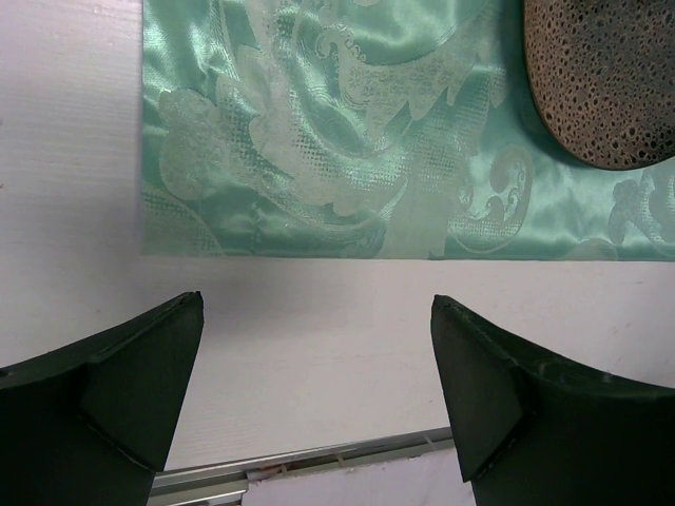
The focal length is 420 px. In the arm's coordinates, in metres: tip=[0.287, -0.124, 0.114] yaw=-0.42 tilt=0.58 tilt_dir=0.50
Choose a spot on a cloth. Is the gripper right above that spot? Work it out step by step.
Cloth: at (343, 129)
Going straight down, the gripper lands at: (257, 218)
Error right in the image ≈ 0.050 m
Error up in the image ≈ 0.047 m
Image right, in the arm's axes = (cos(yaw), sin(yaw)) = (cos(-0.42), sin(-0.42)) = (0.913, -0.408)
Image up, in the arm's axes = (-sin(yaw), cos(yaw)) = (0.408, 0.913)
Move = error right × image right + error up × image up = 0.050 × (0.913, -0.408) + 0.047 × (0.408, 0.913) = (0.065, 0.023) m
Target = tip + move = (0.287, -0.124) + (0.065, 0.023) = (0.352, -0.101) m
Distance to move = √(0.065² + 0.023²) = 0.069 m
Lined up (within 0.02 m)? 0.069 ≥ 0.02, so no
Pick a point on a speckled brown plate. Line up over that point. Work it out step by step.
Speckled brown plate: at (598, 55)
Going straight down, the gripper lands at: (257, 218)
Error right in the image ≈ 0.219 m
Error up in the image ≈ 0.084 m
Image right, in the arm's axes = (cos(yaw), sin(yaw)) = (cos(-0.42), sin(-0.42)) = (0.913, -0.408)
Image up, in the arm's axes = (-sin(yaw), cos(yaw)) = (0.408, 0.913)
Move = error right × image right + error up × image up = 0.219 × (0.913, -0.408) + 0.084 × (0.408, 0.913) = (0.234, -0.013) m
Target = tip + move = (0.287, -0.124) + (0.234, -0.013) = (0.521, -0.137) m
Distance to move = √(0.234² + (-0.013)²) = 0.234 m
Lined up before the move (within 0.02 m)? 0.234 ≥ 0.02, so no
